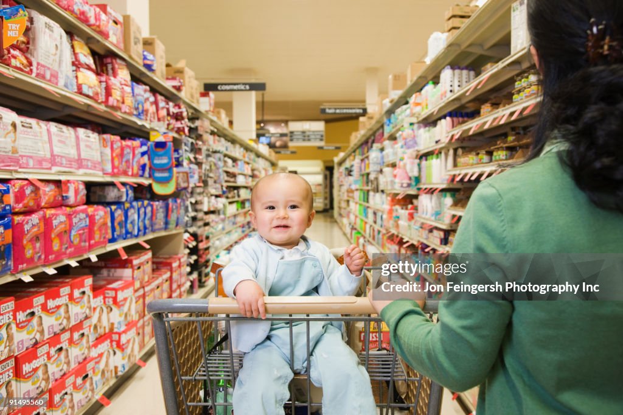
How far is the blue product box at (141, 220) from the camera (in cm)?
324.2
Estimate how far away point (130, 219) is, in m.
3.053
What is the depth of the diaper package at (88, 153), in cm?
250.6
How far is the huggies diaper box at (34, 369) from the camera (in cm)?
186.7
